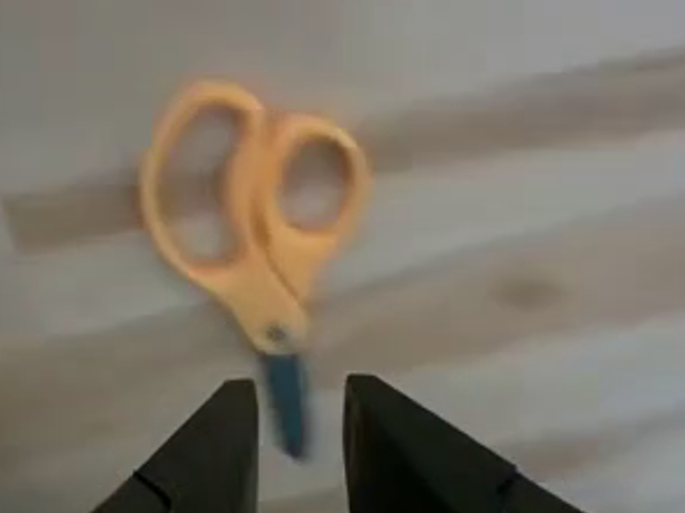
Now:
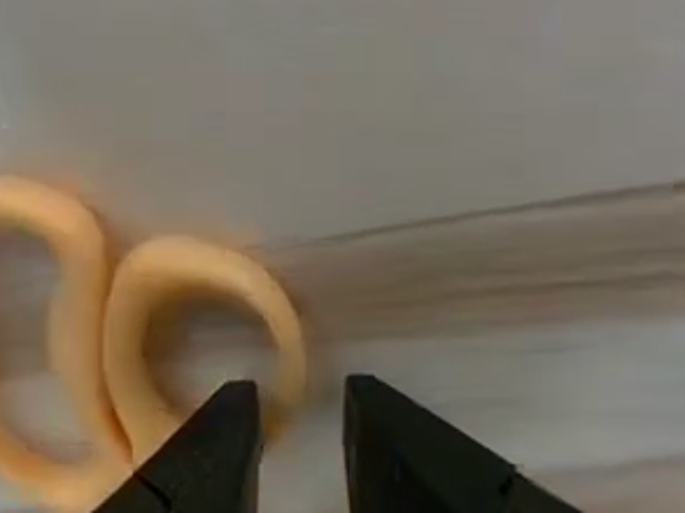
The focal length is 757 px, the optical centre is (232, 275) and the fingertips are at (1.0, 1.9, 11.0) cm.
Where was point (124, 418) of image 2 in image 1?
[271, 227]
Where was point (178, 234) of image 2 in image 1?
[308, 118]
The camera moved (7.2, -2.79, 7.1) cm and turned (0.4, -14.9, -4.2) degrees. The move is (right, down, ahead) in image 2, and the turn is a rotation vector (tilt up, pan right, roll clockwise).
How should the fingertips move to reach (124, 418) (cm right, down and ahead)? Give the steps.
Match in image 1: (271, 227)
Lens distortion: small
Without the rotation = (271, 227) rotated by (-0.4, 14.9, 4.2) degrees = (479, 241)
Shift in x = 479 - 124 = 355 px
Pixels from centre = 479 - 232 = 247 px
Depth = (focal length * move right - pixels from centre * move ahead) / shift = (757 * 7.2 - 247 * 7.1) / 355 = (5450.4 - 1753.7) / 355 = 3696.7 / 355 = 10.4 cm
Right of the camera = (x - centre x) * depth / focal length = (124 - 232) * 10.4 / 757 = -1.5 cm
Down from the camera = (y - centre y) * depth / focal length = (418 - 275) * 10.4 / 757 = 2.0 cm
From the fingertips = (right, down, depth) - fingertips = (-1.5, 2.0, 10.4) - (1.0, 1.9, 11.0) = (-2.5, 0.1, -0.6) cm
Would closing now pinch that exact spot? maybe
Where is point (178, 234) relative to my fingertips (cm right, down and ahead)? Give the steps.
Match in image 1: (308, 118)
Lens distortion: small
Without the rotation = (308, 118) rotated by (-0.4, 14.9, 4.2) degrees = (529, 127)
Shift in x = 529 - 178 = 351 px
Pixels from centre = 529 - 232 = 297 px
Depth = (focal length * move right - pixels from centre * move ahead) / shift = (757 * 7.2 - 297 * 7.1) / 351 = (5450.4 - 2108.7) / 351 = 3341.7 / 351 = 9.5 cm
Right of the camera = (x - centre x) * depth / focal length = (178 - 232) * 9.5 / 757 = -0.7 cm
Down from the camera = (y - centre y) * depth / focal length = (234 - 275) * 9.5 / 757 = -0.5 cm
From the fingertips = (right, down, depth) - fingertips = (-0.7, -0.5, 9.5) - (1.0, 1.9, 11.0) = (-1.7, -2.4, -1.5) cm
Would closing now pinch that exact spot? no
